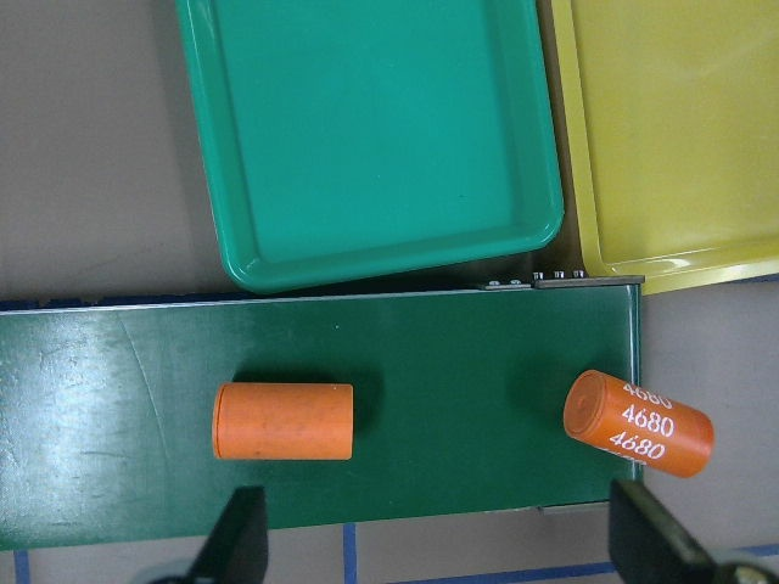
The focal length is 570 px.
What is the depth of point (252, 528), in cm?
13.2
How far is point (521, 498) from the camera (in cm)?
38.8
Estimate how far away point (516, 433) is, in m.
0.385
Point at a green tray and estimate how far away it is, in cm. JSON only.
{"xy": [377, 136], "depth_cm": 42.5}
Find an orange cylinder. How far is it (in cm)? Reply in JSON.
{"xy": [621, 419], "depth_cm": 34.7}
